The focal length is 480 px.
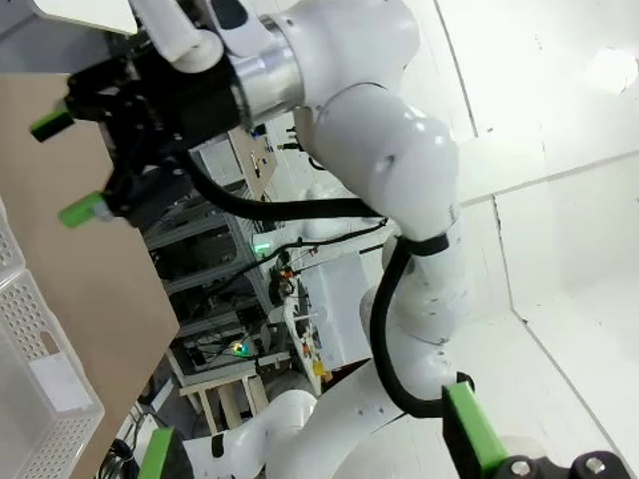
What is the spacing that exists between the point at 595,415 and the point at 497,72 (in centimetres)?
257.9

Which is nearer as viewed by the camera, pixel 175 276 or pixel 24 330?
pixel 24 330

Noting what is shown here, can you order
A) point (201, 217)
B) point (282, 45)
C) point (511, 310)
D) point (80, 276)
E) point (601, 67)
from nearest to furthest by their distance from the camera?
point (282, 45) < point (80, 276) < point (201, 217) < point (601, 67) < point (511, 310)

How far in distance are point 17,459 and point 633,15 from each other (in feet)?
15.34

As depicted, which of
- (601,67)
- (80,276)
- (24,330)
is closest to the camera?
(24,330)

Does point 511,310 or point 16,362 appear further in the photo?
point 511,310

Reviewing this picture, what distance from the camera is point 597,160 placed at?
3.63m

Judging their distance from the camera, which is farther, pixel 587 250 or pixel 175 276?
pixel 587 250

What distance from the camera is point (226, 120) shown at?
1.263 feet

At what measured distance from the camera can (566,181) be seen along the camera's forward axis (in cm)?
370.5

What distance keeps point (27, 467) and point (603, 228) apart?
4428mm

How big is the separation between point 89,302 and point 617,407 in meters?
3.02

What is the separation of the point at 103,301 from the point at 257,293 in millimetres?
1651

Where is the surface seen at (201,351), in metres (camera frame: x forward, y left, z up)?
(2.643, 0.670, -0.638)

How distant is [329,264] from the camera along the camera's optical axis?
229.1 centimetres

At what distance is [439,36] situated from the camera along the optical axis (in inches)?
134.82

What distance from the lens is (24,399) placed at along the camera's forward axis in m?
0.52

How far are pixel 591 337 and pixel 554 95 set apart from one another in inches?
75.85

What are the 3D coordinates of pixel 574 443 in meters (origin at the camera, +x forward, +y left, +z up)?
(2.405, -1.532, -1.167)

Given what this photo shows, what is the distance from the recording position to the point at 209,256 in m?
2.49

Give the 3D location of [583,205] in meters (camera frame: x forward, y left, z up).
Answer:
(3.752, -2.283, 0.328)

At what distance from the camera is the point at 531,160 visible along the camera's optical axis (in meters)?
3.68

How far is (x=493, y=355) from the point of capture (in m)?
3.58
